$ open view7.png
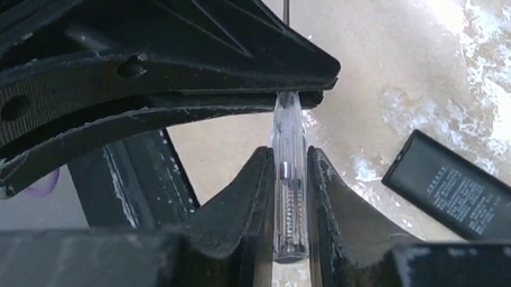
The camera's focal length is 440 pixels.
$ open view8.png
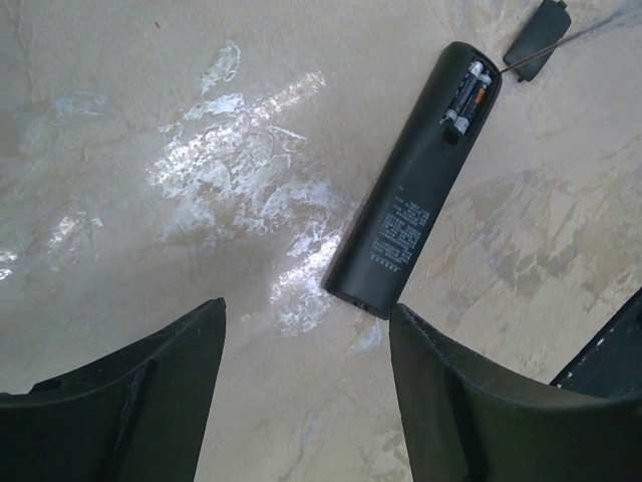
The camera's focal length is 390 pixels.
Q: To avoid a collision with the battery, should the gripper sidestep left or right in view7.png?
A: Left
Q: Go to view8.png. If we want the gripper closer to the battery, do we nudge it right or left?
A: Right
